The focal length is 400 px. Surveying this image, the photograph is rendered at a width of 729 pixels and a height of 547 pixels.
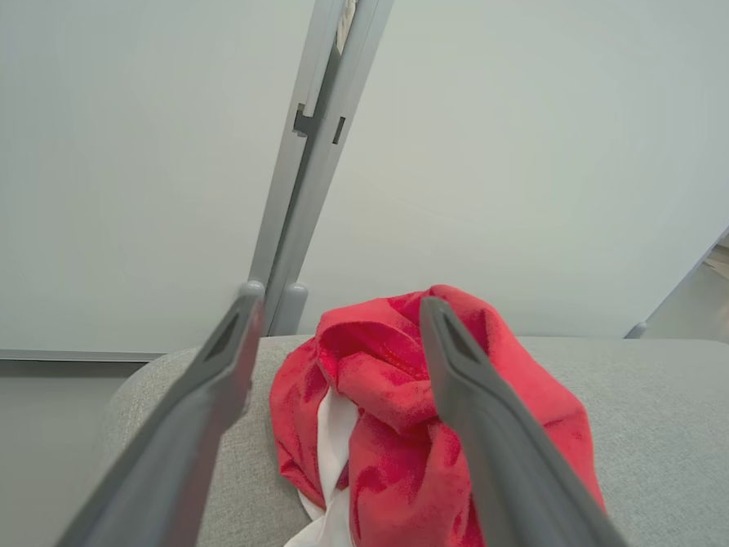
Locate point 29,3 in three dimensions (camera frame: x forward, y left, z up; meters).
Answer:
(0.330, 0.310, 0.252)

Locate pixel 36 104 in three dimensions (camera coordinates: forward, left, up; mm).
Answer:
(374, 339, 175)

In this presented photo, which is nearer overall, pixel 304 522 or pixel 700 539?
pixel 304 522

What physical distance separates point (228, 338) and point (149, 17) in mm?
433

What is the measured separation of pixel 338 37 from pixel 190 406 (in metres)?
0.491

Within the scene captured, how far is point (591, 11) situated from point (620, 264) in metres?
0.534

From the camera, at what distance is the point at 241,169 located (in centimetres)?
49.6

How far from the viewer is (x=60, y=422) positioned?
52.7 centimetres

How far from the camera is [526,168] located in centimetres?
65.3

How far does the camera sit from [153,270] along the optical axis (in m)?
0.527

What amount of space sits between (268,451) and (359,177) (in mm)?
404

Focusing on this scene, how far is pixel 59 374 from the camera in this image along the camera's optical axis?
586mm

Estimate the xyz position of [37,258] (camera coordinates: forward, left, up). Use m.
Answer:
(0.460, 0.410, 0.019)

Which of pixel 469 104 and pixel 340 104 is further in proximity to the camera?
pixel 469 104

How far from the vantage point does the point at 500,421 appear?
7.3 centimetres

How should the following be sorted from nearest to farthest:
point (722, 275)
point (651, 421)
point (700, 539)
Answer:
point (700, 539) < point (651, 421) < point (722, 275)

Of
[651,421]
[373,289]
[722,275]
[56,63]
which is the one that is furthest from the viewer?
[722,275]

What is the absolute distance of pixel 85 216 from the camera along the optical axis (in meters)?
0.454

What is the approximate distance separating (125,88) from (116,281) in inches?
9.97

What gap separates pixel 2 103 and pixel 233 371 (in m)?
0.481

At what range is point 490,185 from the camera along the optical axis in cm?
64.8

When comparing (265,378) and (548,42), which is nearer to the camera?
(265,378)

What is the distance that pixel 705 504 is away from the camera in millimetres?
333
